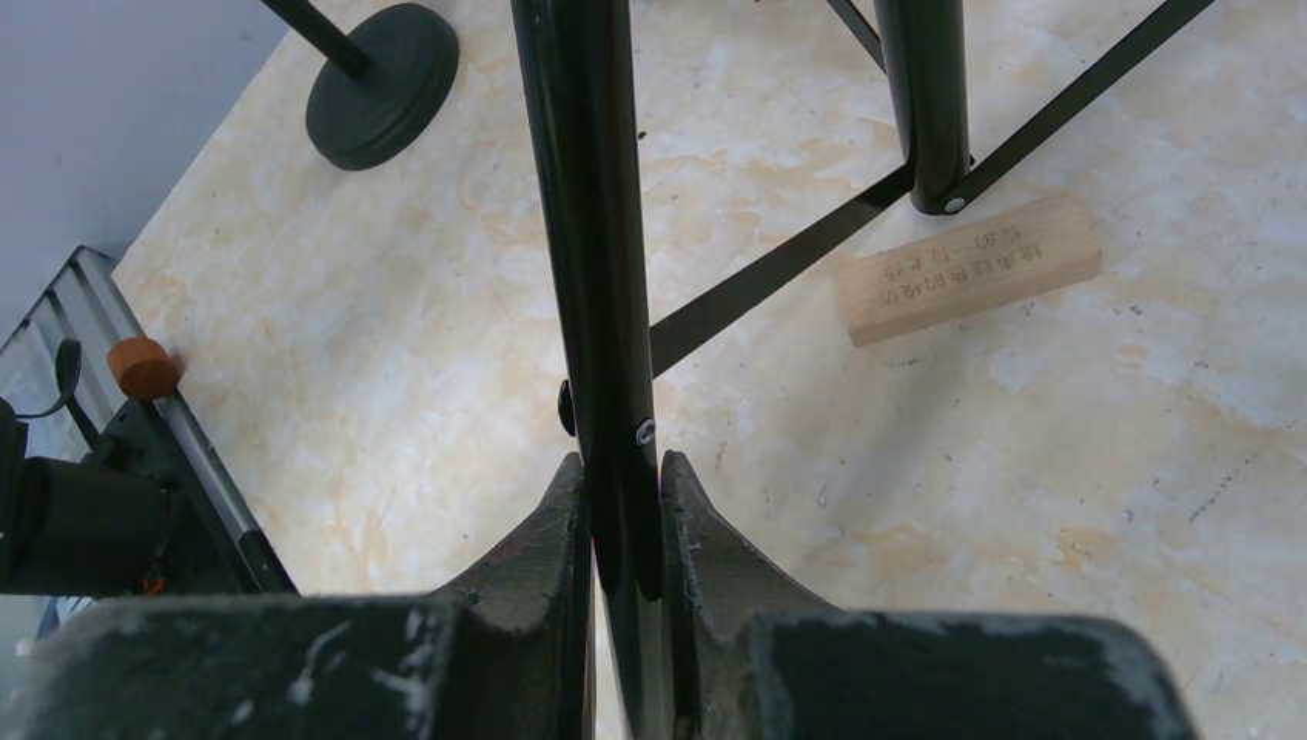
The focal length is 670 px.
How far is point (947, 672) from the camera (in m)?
0.03
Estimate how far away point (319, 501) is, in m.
0.32
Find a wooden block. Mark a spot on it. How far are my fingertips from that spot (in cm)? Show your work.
Where the fingertips would meet: at (636, 466), depth: about 14.9 cm
Wooden block: at (1022, 253), depth: about 20.0 cm
Forward = object depth - fingertip depth = 20.0 - 14.9 = 5.1 cm
Right of the fingertips: about 11.5 cm
Down from the fingertips: about -5.7 cm
Straight-line distance = sqrt(forward^2 + right^2 + down^2) = sqrt(5.1^2 + 11.5^2 + (-5.7)^2) = 13.8 cm
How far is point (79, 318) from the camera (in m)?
0.48
